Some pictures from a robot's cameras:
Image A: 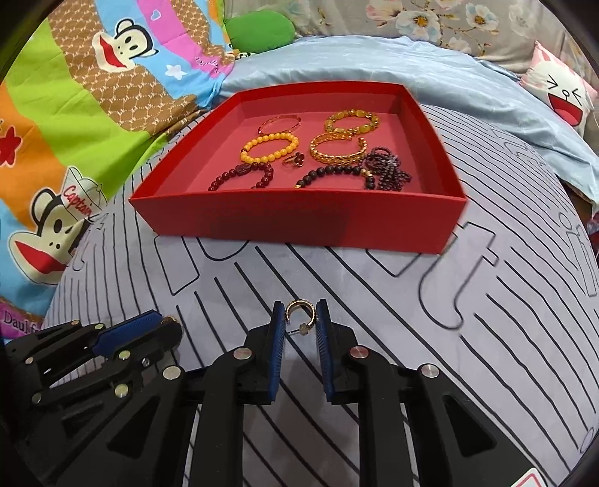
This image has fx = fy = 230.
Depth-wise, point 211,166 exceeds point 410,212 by 13.0 cm.
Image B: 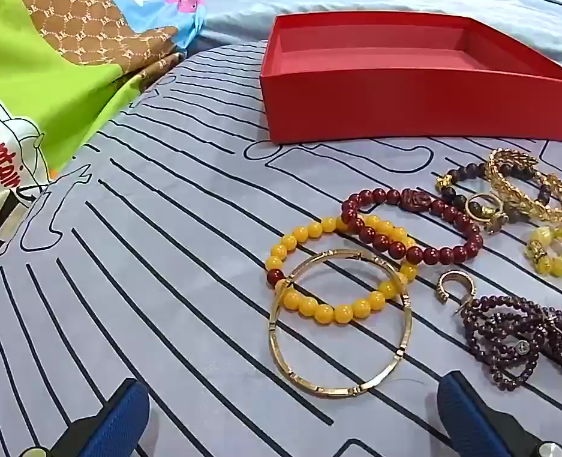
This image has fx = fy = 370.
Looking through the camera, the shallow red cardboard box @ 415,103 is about 21.5 cm away.
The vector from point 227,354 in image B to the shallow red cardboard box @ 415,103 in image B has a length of 18.5 cm.
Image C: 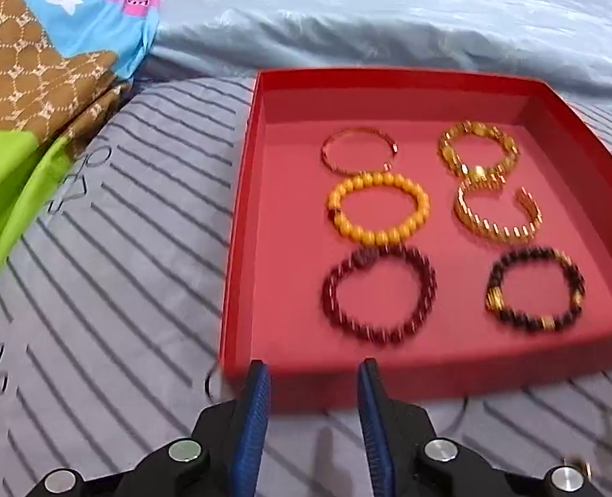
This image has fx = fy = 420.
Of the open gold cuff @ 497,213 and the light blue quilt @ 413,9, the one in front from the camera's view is the open gold cuff.
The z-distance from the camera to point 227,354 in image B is 13.6 cm.
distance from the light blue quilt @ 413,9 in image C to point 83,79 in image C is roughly 39.4 cm
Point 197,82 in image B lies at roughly 36.9 cm from the camera.
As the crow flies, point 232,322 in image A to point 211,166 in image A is 18.7 cm.
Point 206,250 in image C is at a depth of 24.3 cm.
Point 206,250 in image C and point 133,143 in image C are 15.1 cm apart.
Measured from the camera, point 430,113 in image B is 21.9 cm away.
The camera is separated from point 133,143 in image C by 32.7 cm.
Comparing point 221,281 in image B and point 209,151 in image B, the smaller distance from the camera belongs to point 221,281 in image B.
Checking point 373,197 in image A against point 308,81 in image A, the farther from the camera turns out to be point 308,81 in image A.
